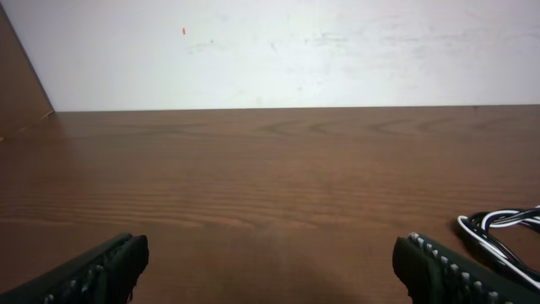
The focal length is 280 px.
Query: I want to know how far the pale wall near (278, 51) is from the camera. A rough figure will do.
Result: The depth is 54 cm.
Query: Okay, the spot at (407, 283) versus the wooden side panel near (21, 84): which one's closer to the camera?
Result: Should be the spot at (407, 283).
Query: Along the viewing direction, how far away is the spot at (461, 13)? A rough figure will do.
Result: Looks like 50 cm.
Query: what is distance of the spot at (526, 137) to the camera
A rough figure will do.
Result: Maybe 47 cm.
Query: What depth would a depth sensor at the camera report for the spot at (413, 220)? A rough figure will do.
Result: I'd say 32 cm.
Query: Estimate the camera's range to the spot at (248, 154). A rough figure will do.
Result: Approximately 45 cm.
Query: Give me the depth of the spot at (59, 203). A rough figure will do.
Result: Maybe 36 cm.
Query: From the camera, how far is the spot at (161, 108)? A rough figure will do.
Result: 62 cm or so.
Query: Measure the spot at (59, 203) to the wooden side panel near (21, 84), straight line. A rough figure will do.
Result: Roughly 37 cm in a straight line.
